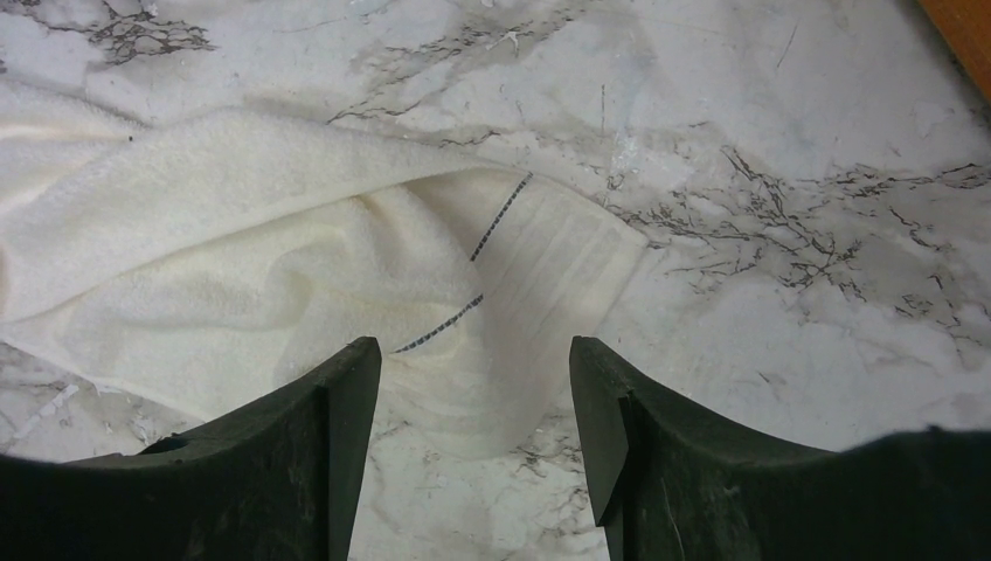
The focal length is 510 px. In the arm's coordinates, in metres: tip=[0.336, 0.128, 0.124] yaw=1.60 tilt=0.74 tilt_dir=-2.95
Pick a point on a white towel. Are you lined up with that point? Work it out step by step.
White towel: at (235, 239)
Spot straight below the gripper: (513, 289)
Error right in the image ≈ -0.150 m
Error up in the image ≈ 0.024 m
Image right, in the arm's axes = (cos(yaw), sin(yaw)) = (cos(1.60), sin(1.60)) = (-0.029, 1.000)
Image up, in the arm's axes = (-sin(yaw), cos(yaw)) = (-1.000, -0.029)
Move = error right × image right + error up × image up = -0.150 × (-0.029, 1.000) + 0.024 × (-1.000, -0.029) = (-0.020, -0.151) m
Goal = tip + move = (0.336, 0.128) + (-0.020, -0.151) = (0.316, -0.023) m
Distance to move = √((-0.020)² + (-0.151)²) = 0.152 m
Lined up (within 0.02 m)? 0.152 ≥ 0.02, so no
